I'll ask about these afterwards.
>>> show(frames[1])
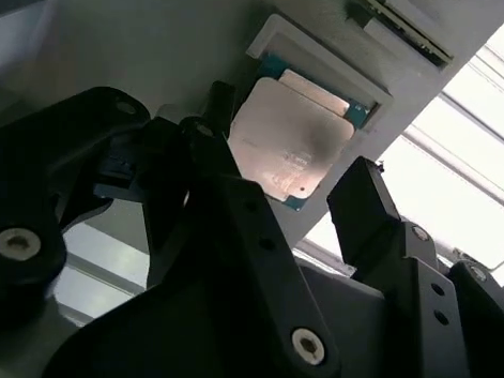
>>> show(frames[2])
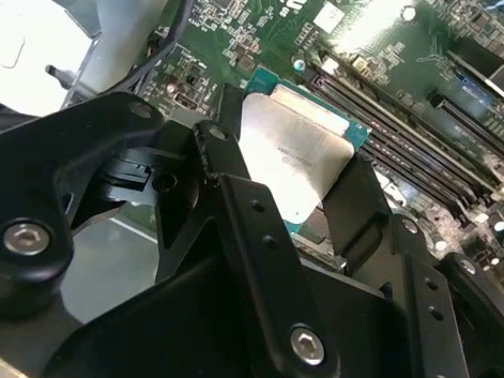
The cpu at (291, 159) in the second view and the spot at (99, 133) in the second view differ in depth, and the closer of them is the spot at (99, 133) in the second view.
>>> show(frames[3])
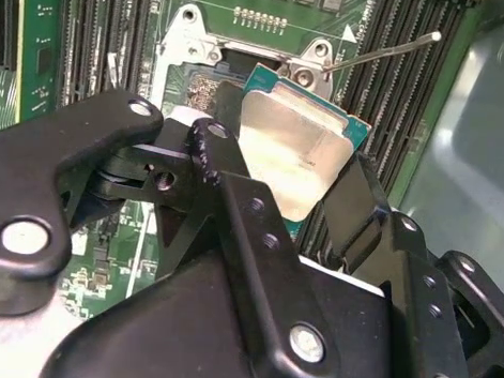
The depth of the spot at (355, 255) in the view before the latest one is 127 mm.
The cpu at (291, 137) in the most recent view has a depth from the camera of 142 mm.
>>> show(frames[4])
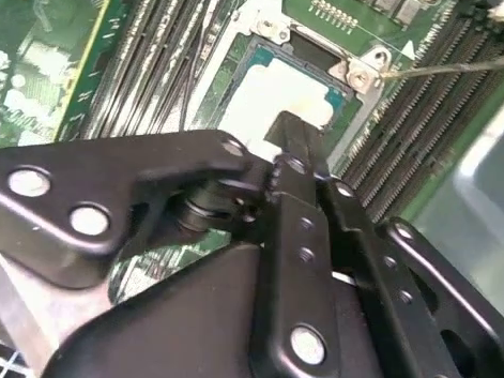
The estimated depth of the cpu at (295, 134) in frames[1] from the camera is 159 mm.
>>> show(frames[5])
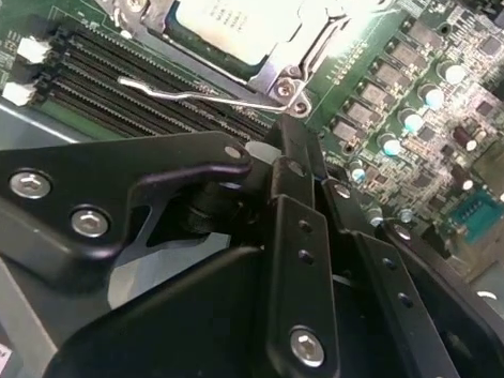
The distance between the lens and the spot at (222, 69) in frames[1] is 165 mm.
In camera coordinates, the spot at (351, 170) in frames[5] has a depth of 204 mm.
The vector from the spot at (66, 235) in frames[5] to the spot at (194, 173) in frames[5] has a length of 36 mm.
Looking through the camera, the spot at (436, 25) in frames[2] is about 222 mm away.
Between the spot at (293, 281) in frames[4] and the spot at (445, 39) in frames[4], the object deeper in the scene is the spot at (445, 39) in frames[4].
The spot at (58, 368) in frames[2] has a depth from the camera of 56 mm.
